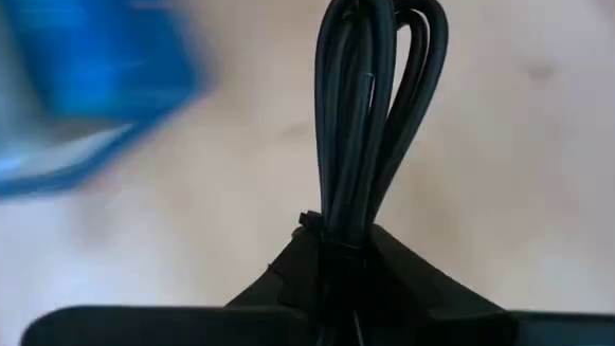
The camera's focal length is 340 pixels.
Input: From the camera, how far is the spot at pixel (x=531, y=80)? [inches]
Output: Maybe 5.9 in.
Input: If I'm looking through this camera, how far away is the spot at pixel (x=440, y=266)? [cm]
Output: That's 16.6 cm.
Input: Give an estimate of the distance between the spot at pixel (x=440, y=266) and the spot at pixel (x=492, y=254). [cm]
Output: I'd say 2.4 cm.
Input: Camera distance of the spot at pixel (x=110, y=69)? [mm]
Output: Estimated at 194 mm.
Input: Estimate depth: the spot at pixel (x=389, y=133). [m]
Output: Around 0.095 m.
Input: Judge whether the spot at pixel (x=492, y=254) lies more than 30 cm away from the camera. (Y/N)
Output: N
